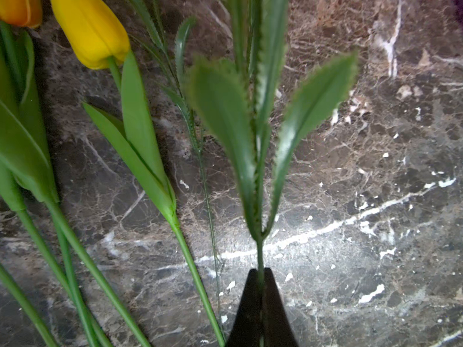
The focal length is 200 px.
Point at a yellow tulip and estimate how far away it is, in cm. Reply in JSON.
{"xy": [94, 30], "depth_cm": 11.7}
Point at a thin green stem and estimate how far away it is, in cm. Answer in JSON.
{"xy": [34, 316], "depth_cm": 14.4}
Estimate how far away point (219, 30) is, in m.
0.158
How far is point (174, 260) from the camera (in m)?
0.168
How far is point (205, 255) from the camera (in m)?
0.172
